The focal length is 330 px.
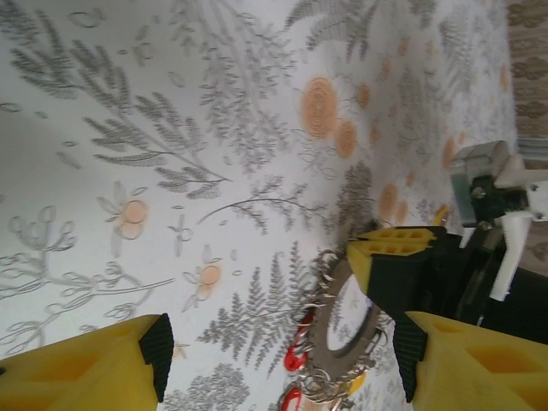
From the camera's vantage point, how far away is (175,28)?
14.4cm

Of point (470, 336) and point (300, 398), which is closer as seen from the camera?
point (470, 336)

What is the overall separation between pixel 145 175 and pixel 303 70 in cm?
11.9

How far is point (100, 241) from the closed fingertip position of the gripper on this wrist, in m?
0.09

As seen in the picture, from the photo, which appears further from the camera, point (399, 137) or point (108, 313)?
point (399, 137)

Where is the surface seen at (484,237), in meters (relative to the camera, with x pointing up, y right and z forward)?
(-0.020, 0.132, 0.210)

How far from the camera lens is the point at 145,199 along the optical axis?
14.9 centimetres

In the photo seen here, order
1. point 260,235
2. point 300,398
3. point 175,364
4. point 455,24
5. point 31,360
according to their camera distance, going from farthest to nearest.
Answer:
point 455,24
point 300,398
point 260,235
point 175,364
point 31,360

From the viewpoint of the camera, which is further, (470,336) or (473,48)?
(473,48)

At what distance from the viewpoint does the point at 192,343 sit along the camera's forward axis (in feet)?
0.60

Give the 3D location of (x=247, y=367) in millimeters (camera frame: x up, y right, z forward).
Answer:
(-108, -20, 221)

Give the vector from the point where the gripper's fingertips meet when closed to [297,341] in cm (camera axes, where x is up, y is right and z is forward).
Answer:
(-7.1, 1.4, 16.5)

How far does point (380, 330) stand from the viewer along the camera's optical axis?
0.38 meters

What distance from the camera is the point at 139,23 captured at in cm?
13.2

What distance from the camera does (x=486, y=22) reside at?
0.46 metres

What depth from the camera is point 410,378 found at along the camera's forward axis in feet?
0.28

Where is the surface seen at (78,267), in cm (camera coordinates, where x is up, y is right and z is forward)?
(-2.5, -8.0, 13.3)

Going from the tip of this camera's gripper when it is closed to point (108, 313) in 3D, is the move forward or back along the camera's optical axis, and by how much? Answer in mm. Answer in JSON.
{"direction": "forward", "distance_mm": 52}

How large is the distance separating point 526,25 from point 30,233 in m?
0.75

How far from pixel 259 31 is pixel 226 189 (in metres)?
0.09

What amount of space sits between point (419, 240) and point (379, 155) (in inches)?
3.88

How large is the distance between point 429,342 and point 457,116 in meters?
0.45

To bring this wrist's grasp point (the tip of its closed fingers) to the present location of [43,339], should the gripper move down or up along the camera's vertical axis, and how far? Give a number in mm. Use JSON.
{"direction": "down", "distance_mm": 18}

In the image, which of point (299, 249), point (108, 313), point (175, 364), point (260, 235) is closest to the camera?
point (108, 313)

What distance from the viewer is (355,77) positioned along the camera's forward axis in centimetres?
25.0

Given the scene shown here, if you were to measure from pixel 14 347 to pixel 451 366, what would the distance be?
5.71 inches

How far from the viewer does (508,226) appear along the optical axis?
6.86 inches
